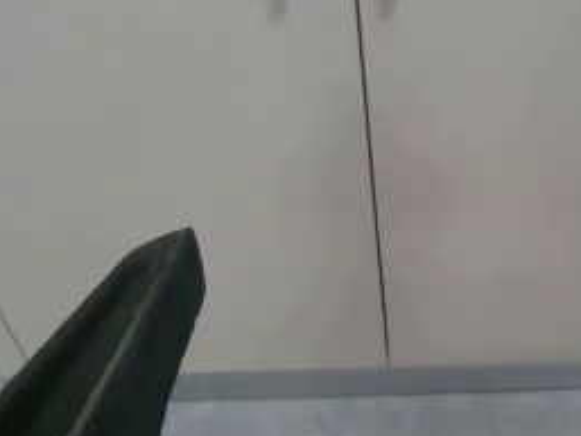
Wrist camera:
* **the spot at pixel (x=365, y=30) camera range:** 58.8 centimeters
* **the spot at pixel (x=347, y=5) distance to camera:** 57.7 centimeters
* **camera-to-spot at pixel (x=188, y=166) distance:** 68.2 centimeters
* **farthest of the spot at pixel (x=410, y=50) and the spot at pixel (x=19, y=229):** the spot at pixel (x=19, y=229)
* **the spot at pixel (x=347, y=5) → the spot at pixel (x=188, y=166) length:** 20.5 centimeters
* **the spot at pixel (x=496, y=125) / the spot at pixel (x=161, y=204) distance:** 31.2 centimeters
* **camera range to the spot at pixel (x=496, y=125):** 62.5 centimeters
